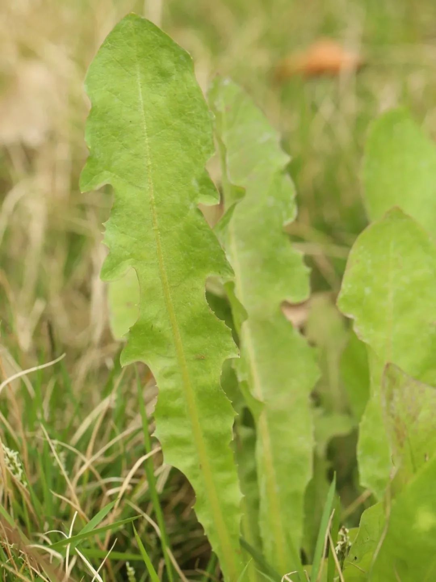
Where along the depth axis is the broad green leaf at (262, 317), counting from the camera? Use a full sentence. The broad green leaf at (262, 317) appears at a camera distance of 284 millimetres.
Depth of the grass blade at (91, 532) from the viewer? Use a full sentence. The grass blade at (91, 532) sits 238 millimetres from the camera.
